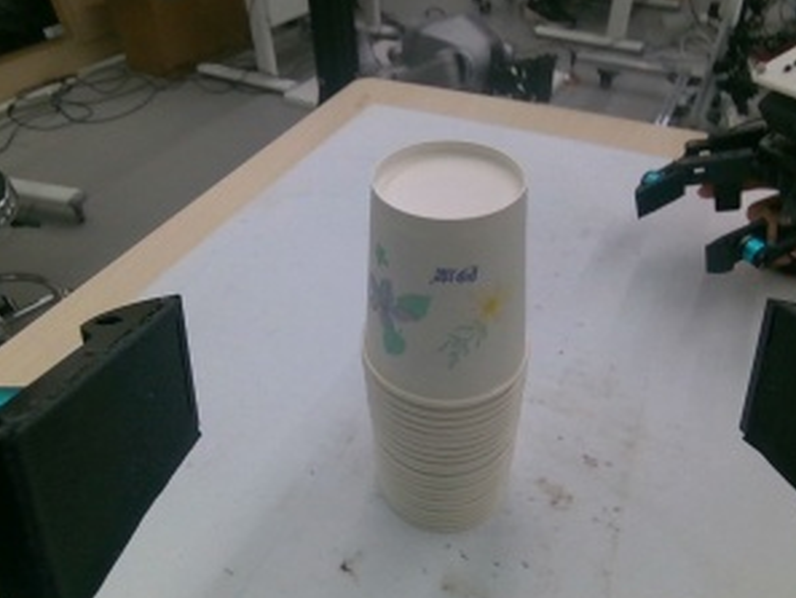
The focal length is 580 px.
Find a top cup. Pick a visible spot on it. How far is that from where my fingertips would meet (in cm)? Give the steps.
Where the fingertips would meet: at (465, 349), depth ≈ 11.4 cm
Top cup: at (446, 328), depth ≈ 20.5 cm
Ahead = object depth − fingertip depth = 20.5 − 11.4 = 9.1 cm
Right of the fingertips ≈ 0.1 cm
Down from the fingertips ≈ -0.1 cm
Total distance = √(ahead² + right² + down²) = √(9.1² + 0.1² + (-0.1)²) = 9.1 cm
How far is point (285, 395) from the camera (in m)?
0.37
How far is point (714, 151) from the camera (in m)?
0.42
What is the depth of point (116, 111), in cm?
215.9
